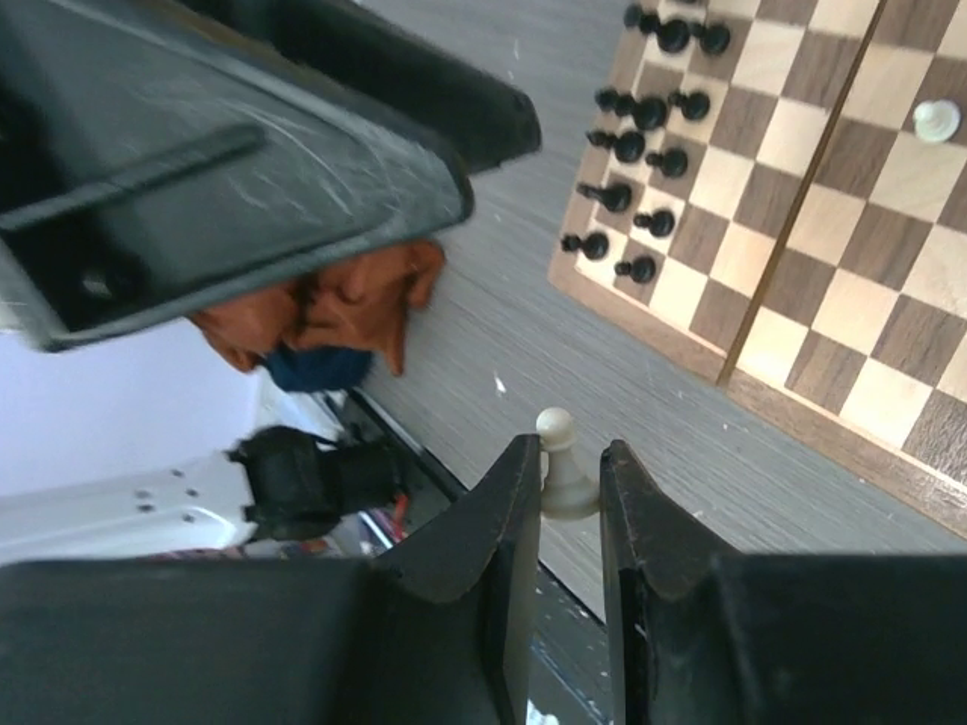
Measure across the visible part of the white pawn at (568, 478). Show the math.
True span ≈ 2.4 cm
Opposite edges: (565, 412), (571, 519)
Span in pixels = sqrt((571 - 565)^2 + (519 - 412)^2) = 107 px
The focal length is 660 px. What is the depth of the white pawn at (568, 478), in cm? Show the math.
Distance = focal length * true span / span in pixels = 660 * 2.4 / 107 = 14.8 cm
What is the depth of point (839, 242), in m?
0.294
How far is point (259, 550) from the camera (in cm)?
50.4
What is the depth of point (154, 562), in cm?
3.4
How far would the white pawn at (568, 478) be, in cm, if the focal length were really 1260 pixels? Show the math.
Distance = focal length * true span / span in pixels = 1260 * 2.4 / 107 = 28.3 cm
